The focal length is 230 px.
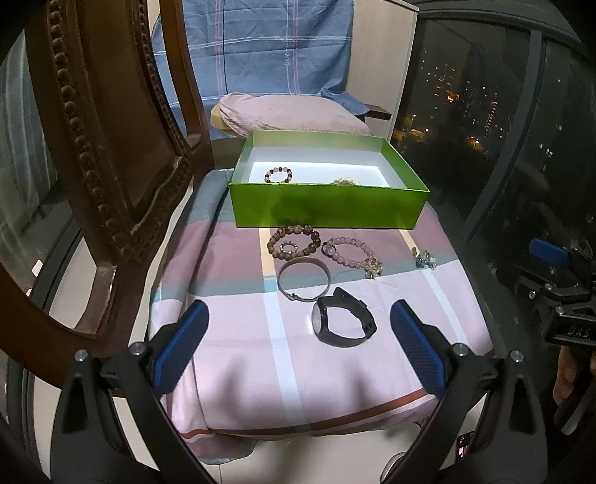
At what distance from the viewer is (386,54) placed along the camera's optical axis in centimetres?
80.2

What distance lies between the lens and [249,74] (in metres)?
0.793

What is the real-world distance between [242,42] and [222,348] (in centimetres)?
109.3

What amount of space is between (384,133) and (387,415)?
133.9cm

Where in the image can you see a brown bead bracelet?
[294,241]

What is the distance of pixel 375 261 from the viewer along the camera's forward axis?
0.887ft

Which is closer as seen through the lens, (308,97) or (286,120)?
(286,120)

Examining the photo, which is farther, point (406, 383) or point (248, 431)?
point (406, 383)

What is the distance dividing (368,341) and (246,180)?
0.306 meters

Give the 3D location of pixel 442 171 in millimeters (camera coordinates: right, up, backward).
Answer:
(657, 316, -856)

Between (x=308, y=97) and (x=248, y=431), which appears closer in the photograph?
(x=248, y=431)

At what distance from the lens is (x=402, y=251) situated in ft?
0.976

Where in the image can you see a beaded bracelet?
(277, 174)

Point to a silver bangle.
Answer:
(303, 278)

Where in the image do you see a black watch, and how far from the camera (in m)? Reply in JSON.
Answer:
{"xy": [344, 322], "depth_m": 0.224}

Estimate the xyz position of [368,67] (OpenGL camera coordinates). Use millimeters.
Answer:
(351, 866, -863)

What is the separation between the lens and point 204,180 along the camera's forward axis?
0.344m

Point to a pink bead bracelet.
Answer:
[349, 253]

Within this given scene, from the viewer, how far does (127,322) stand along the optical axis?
13.5 centimetres

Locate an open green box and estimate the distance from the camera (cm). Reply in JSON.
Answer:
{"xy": [324, 215], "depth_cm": 30.3}

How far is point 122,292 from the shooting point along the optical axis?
136 mm

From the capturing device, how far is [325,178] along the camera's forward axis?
416 mm

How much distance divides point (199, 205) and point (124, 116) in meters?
0.175
